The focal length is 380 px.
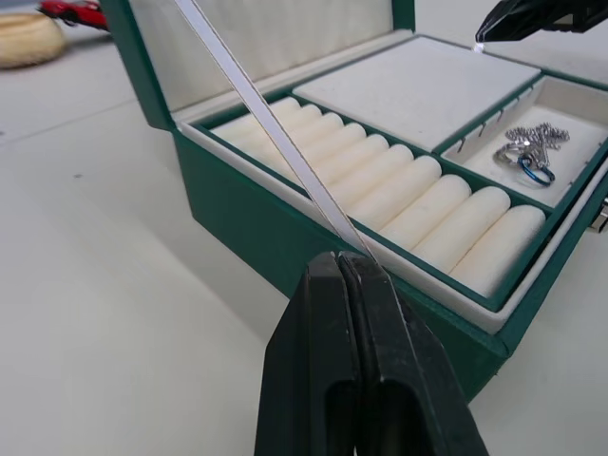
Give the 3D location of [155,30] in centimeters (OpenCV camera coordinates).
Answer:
(-6.9, -9.1, 17.3)

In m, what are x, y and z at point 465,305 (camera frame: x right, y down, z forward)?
(0.047, 0.023, 0.109)

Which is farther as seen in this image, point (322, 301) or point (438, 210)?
point (438, 210)

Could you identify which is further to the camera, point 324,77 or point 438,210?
point 324,77

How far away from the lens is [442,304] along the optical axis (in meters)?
0.114

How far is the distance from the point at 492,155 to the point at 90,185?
246 millimetres

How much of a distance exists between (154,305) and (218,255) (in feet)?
0.136

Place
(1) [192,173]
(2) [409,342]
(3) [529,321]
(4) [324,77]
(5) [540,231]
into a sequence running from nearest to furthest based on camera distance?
(2) [409,342] → (3) [529,321] → (5) [540,231] → (1) [192,173] → (4) [324,77]

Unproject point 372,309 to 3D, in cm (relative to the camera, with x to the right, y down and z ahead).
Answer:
(1.2, 1.5, 6.8)

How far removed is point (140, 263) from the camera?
0.643 feet

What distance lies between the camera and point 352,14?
0.273 m

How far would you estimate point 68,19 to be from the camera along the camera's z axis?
392mm

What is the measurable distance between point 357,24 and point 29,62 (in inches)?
13.23

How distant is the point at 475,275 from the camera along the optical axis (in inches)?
4.82

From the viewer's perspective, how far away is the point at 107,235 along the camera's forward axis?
211 mm

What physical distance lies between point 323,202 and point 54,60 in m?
0.419

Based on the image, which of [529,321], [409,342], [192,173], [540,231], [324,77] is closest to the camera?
[409,342]

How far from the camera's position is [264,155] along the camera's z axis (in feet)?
0.562

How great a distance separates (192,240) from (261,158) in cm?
7.0

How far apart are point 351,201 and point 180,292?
95 millimetres

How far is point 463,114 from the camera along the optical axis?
0.205 metres

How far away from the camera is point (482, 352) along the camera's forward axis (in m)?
0.105
